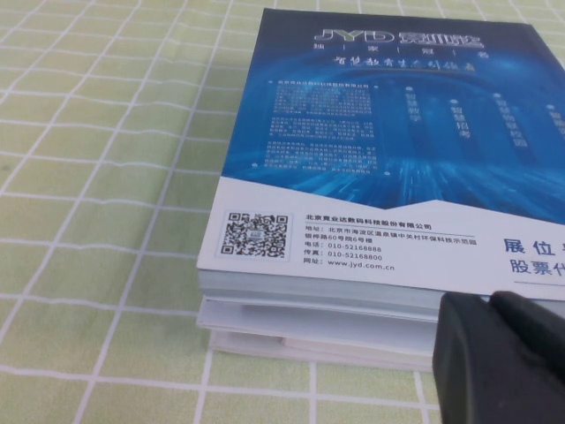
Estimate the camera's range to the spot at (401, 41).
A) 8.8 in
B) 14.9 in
B
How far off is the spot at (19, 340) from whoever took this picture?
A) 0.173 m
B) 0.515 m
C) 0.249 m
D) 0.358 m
C
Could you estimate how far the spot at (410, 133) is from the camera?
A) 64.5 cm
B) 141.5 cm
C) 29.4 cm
C
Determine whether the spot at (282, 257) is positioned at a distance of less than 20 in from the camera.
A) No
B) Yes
B
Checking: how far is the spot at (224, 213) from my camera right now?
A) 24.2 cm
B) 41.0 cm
A
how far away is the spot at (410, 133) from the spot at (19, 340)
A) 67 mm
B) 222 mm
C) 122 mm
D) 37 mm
B
